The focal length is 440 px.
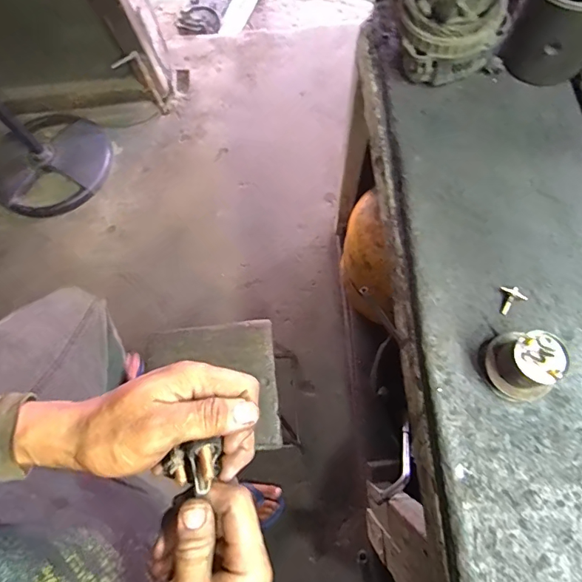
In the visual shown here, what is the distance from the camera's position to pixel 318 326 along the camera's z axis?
1394 millimetres

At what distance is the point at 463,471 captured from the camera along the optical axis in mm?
469

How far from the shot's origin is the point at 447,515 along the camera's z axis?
1.550ft

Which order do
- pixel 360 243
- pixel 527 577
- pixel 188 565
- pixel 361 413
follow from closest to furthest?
pixel 188 565
pixel 527 577
pixel 360 243
pixel 361 413

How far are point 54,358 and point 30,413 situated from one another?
0.366m

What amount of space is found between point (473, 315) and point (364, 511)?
2.925ft

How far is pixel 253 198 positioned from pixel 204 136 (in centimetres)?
34.7

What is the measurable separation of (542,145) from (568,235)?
5.40 inches

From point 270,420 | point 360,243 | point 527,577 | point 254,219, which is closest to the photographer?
point 527,577

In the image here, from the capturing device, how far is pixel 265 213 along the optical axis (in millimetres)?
1525

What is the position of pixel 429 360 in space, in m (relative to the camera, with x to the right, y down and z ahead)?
(0.160, 0.079, 0.509)

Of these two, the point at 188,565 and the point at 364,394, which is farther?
the point at 364,394

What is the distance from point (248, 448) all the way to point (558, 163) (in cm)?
54.3

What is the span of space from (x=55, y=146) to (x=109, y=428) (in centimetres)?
162.1

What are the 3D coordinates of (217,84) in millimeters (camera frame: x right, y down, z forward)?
(-289, -814, 1722)

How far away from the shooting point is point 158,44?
1.577 meters

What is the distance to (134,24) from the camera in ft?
4.484

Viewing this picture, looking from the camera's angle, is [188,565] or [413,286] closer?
[188,565]

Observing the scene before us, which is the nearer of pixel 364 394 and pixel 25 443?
pixel 25 443

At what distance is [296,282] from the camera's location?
4.766 ft

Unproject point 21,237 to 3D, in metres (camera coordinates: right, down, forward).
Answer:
(-0.933, -0.188, 1.581)

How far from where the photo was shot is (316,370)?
1.360 metres

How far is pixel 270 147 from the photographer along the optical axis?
1597 mm
